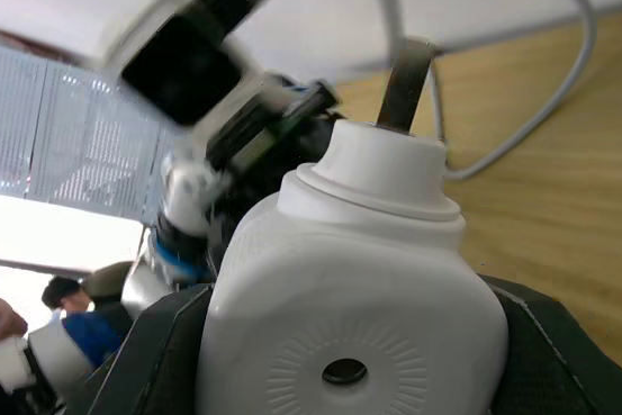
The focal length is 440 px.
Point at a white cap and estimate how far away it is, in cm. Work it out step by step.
Location: (373, 168)
Edges: (374, 208), (393, 131)
Size in the image = √((393 - 374)² + (208 - 131)²) = 79 px
Real size ≈ 1.3 cm
Depth = focal length · real size / size in the image = 440 · 1.3 / 79 = 7.2 cm
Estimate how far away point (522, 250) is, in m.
0.340
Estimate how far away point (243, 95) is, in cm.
18.7
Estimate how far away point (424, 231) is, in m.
0.076
